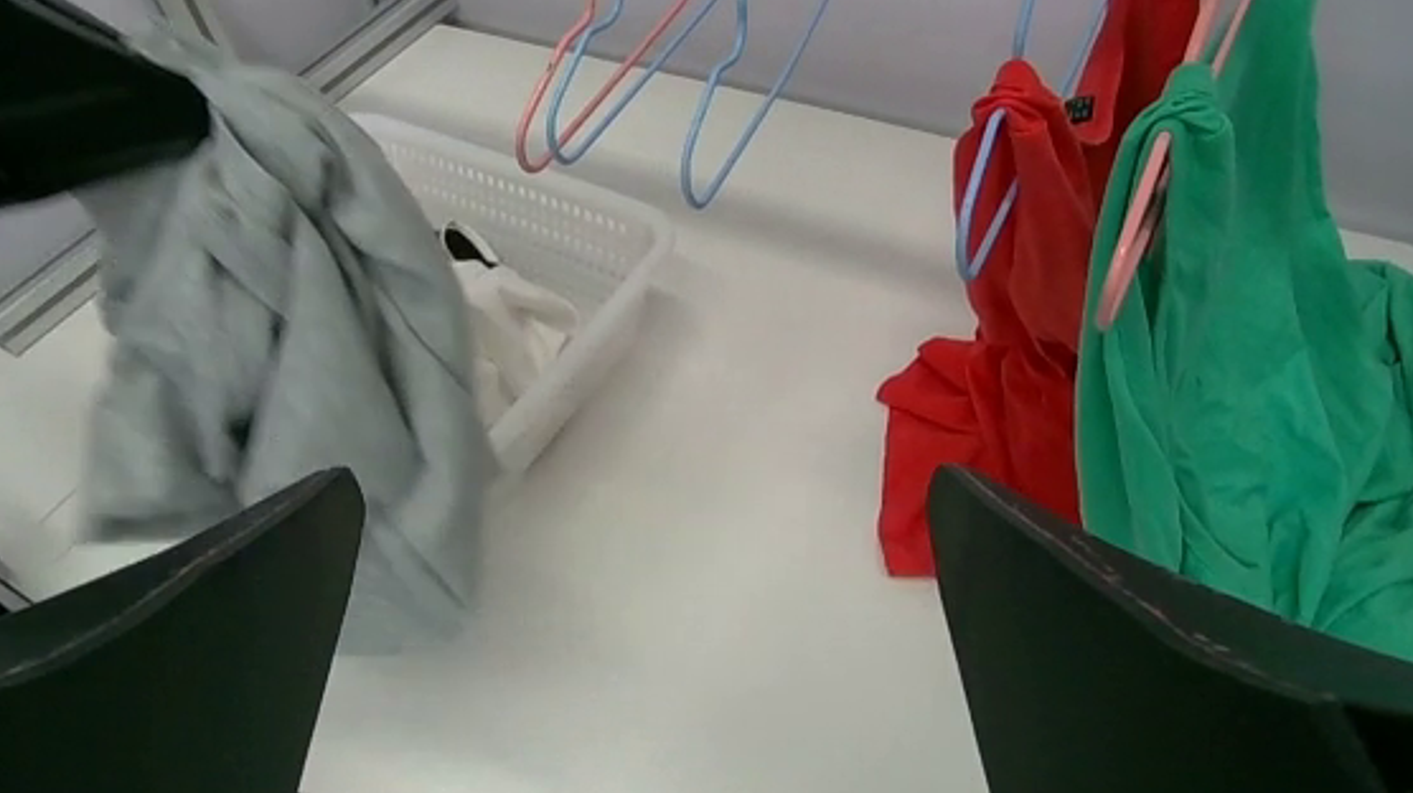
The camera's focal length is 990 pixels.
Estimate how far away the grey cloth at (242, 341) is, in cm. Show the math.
Physical size ≈ 12.3 cm
Edge pixels: (115, 341), (468, 341)
Size in the image = 468 - 115 = 353 px
Distance = focal length * physical size / size in the image = 990 * 12.3 / 353 = 34.5 cm
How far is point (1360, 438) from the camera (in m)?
0.56
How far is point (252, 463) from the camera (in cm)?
35.6
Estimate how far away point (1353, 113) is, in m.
0.71
